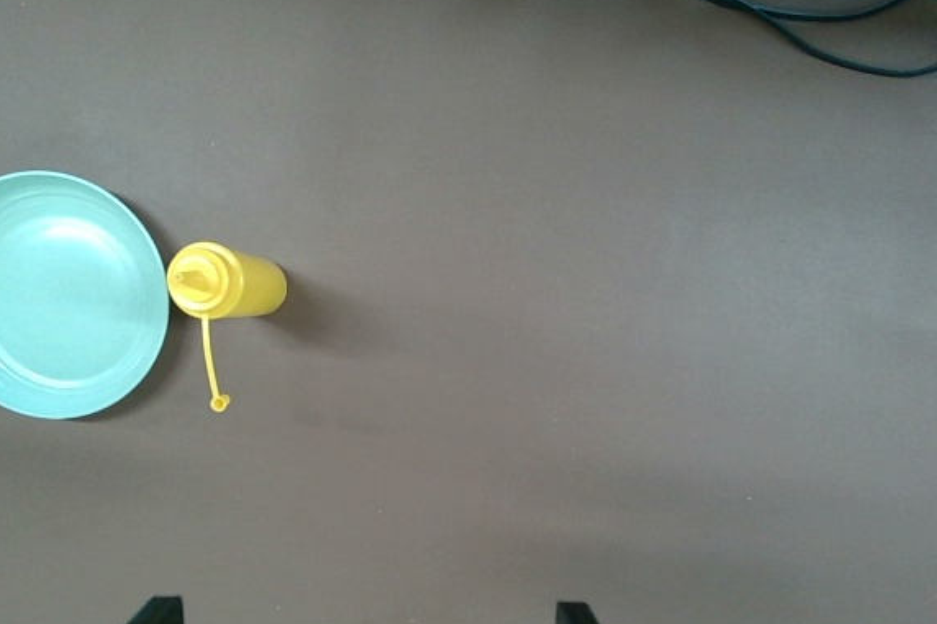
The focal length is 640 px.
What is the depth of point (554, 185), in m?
0.510
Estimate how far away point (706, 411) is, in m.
0.531
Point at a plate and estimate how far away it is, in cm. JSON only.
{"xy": [46, 298], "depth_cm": 52.8}
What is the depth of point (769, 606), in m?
0.552
